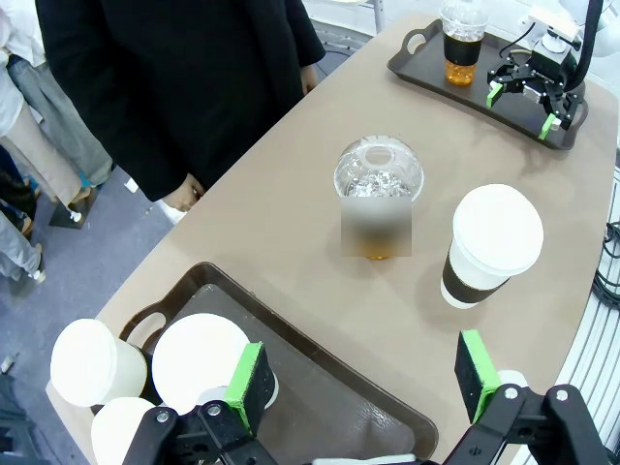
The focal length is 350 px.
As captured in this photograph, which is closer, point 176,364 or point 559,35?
point 176,364

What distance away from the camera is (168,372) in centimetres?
27.2

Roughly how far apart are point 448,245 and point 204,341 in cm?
34.0

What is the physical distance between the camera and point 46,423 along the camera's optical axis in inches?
48.82

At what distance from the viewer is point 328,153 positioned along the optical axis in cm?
56.3

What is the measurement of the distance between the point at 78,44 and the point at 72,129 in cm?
155.0

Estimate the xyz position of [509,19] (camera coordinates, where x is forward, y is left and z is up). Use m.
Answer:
(1.394, -1.061, 1.160)

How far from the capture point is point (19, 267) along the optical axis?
1686 mm

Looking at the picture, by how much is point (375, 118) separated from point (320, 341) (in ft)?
1.271

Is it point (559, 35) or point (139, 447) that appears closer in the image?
point (139, 447)

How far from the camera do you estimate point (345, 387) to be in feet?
1.285

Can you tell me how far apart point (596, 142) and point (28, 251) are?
2.480m

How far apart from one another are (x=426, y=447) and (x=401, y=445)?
0.035 meters

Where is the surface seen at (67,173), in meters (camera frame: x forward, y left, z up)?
(1.647, 1.382, 0.364)

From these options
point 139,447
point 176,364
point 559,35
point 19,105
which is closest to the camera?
point 139,447

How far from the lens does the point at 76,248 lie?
1.712 meters

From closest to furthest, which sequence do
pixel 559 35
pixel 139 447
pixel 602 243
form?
pixel 139 447
pixel 559 35
pixel 602 243

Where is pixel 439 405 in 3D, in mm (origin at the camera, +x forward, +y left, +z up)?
(363, -153, -198)

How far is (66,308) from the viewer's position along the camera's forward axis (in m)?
1.542

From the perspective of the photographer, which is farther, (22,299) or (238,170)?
(22,299)

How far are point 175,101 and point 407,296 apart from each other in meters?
0.476

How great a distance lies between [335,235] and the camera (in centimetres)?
49.1

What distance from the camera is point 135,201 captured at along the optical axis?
1.791 m
